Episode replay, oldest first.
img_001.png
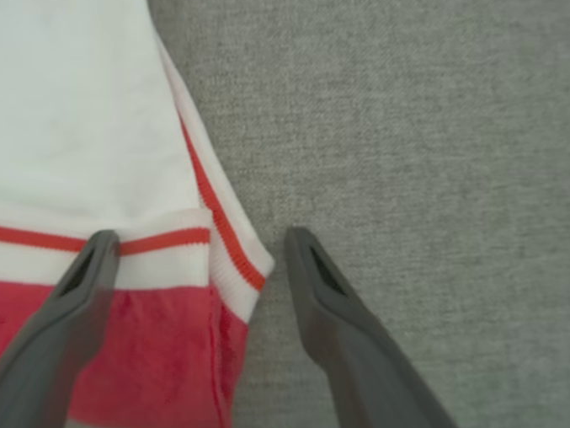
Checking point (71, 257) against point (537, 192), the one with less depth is point (71, 257).
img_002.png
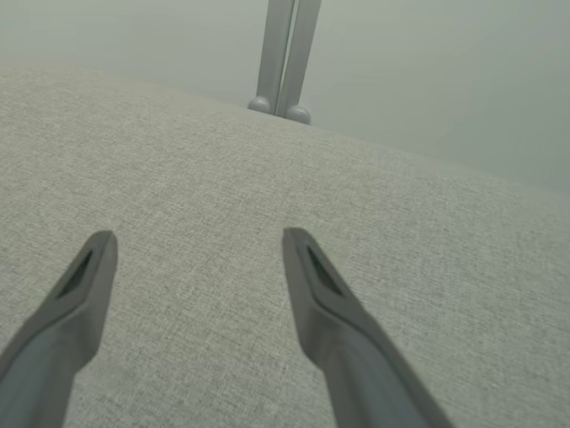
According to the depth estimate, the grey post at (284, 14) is 62.9 centimeters from the camera.
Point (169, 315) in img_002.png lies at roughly 18.4 centimeters from the camera.
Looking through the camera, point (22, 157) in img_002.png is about 25.2 centimeters away.
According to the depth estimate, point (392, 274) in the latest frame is 23.6 centimeters from the camera.
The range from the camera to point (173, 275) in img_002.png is 20.2 centimeters.
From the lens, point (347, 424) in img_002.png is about 7.4 centimeters away.
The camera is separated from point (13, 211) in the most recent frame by 21.2 centimeters.
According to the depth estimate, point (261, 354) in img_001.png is 10.1 centimeters from the camera.
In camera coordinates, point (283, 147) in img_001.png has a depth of 10.8 centimeters.
